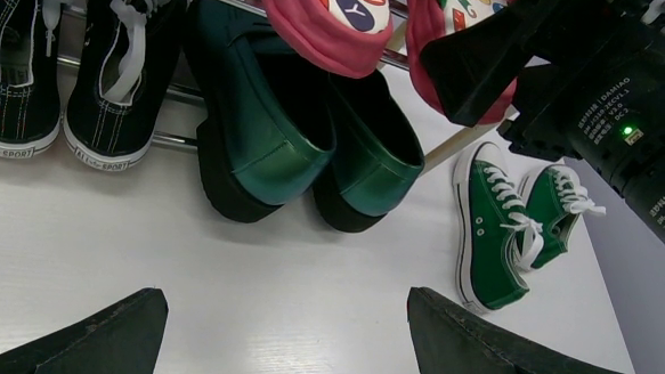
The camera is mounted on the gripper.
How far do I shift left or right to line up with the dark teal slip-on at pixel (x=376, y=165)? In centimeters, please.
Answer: About 7.1 cm right, I think.
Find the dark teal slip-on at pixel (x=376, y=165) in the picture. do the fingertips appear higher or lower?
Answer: The fingertips are lower in the picture.
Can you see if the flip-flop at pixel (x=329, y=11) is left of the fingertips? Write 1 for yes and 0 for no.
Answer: 0
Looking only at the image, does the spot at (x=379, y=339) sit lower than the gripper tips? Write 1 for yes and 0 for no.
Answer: 1.
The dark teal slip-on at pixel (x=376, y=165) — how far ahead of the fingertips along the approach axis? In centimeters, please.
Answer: 21.7 cm in the pointing direction.
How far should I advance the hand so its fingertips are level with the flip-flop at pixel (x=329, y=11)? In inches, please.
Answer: I'd say 6.7 in.
